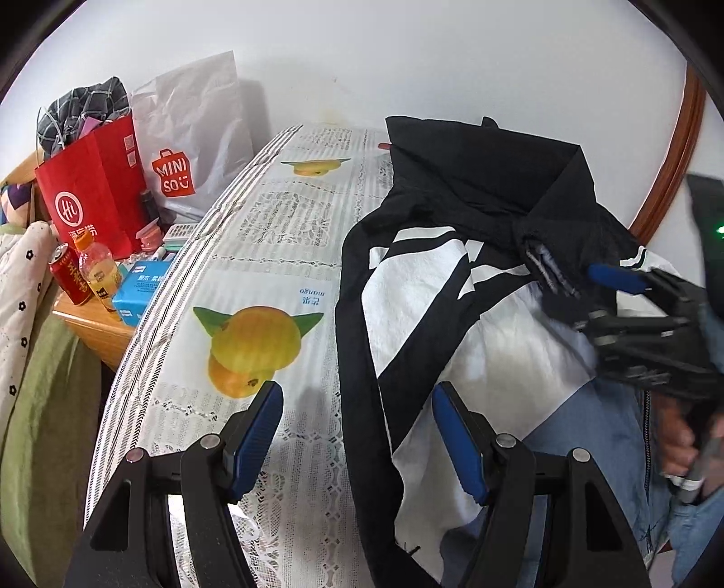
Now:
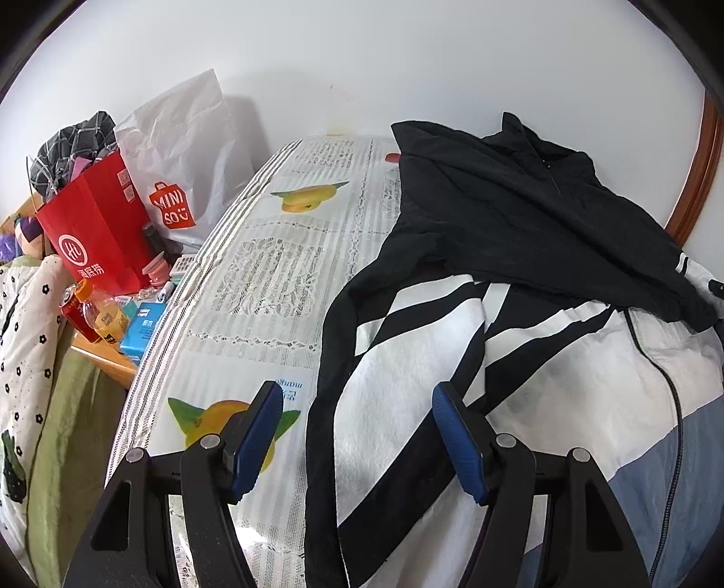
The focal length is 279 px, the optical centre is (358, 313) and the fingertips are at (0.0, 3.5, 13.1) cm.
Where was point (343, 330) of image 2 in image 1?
[359, 251]
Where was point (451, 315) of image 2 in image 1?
[441, 247]
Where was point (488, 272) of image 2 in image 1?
[466, 228]
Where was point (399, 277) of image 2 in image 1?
[399, 219]
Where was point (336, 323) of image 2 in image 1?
[353, 246]
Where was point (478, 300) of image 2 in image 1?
[461, 242]
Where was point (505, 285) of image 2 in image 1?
[479, 242]
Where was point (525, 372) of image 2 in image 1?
[500, 295]
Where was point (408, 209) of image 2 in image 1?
[400, 181]
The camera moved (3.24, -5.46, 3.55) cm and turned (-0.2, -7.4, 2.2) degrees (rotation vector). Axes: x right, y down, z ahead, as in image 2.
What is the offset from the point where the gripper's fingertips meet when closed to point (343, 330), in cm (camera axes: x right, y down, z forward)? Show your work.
Match in image 1: (359, 251)
Lens distortion: small
Corrected for the turn = (359, 251) rotated by (0.2, 7.4, -2.2) degrees = (393, 249)
Disparity in y = 249 − 330 = -81 px
Pixels from centre = 249 − 313 = -64 px
Depth = (focal length × move down − pixels from centre × move ahead) ÷ disparity = (279 × (-5.46) − (-64) × 3.55) ÷ (-81) = (-1523.34 − (-227.2)) ÷ (-81) = -1296.14 ÷ (-81) = 16.0 cm
Right of the camera = (x − centre x) × depth ÷ focal length = (343 − 358) × 16.0 ÷ 279 = -0.9 cm
Down from the camera = (y − centre y) × depth ÷ focal length = (330 − 313) × 16.0 ÷ 279 = 1.0 cm
Offset = (right, down, depth) − fingertips = (-0.9, 1.0, 16.0) − (0.0, 3.5, 13.1) = (-0.9, -2.5, 2.9) cm
Between the fingers? no
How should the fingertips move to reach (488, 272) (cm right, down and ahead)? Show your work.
Match in image 1: (466, 228)
Lens distortion: too large to triangulate
Depth ≈ 18.5 cm
Right of the camera ≈ 9.4 cm
Down from the camera ≈ -2.9 cm
Offset = (right, down, depth) − fingertips = (9.4, -2.9, 18.5) − (0.0, 3.5, 13.1) = (9.4, -6.4, 5.4) cm
Between the fingers? no
